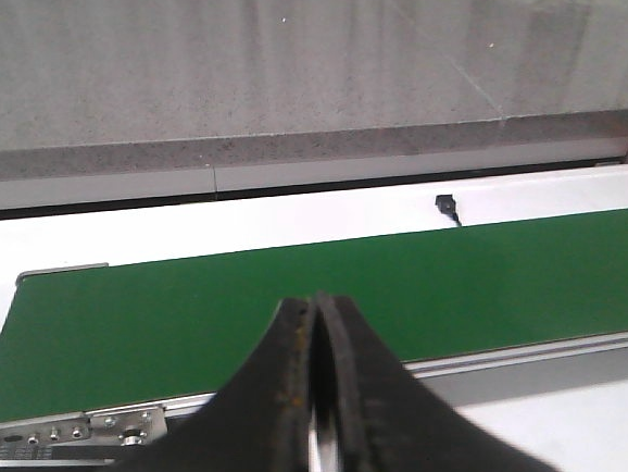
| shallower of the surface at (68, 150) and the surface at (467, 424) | The surface at (467, 424) |
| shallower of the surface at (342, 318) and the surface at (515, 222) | The surface at (342, 318) |
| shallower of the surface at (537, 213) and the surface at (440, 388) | The surface at (440, 388) |
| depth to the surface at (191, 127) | 64.2 cm |
